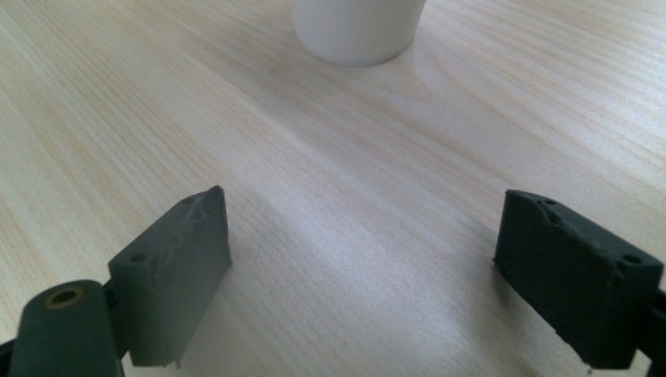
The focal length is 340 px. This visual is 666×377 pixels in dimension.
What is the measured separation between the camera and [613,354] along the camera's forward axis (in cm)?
6.2

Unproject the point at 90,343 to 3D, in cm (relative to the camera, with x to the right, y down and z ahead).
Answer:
(-3.4, 2.2, 4.7)

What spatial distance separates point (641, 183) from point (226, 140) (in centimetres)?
14.8

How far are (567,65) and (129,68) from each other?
0.19 meters

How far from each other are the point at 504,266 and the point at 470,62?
0.306 feet

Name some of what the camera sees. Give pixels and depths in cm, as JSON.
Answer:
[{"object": "single cup", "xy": [358, 29], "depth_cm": 12.7}]

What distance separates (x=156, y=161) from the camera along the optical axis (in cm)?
12.2

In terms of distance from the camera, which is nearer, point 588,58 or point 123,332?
point 123,332

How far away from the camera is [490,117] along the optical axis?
0.13 metres

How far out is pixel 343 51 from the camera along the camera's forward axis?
0.14 meters

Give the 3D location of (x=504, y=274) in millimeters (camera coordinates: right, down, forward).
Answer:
(49, 24, 97)

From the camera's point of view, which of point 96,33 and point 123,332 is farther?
point 96,33

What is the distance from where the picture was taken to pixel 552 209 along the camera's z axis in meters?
0.07

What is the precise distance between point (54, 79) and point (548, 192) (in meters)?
0.20

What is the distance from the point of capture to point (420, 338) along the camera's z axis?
94 mm

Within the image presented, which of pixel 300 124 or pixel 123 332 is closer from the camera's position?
pixel 123 332

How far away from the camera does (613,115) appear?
13.2 centimetres

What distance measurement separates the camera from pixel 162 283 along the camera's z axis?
0.06 m
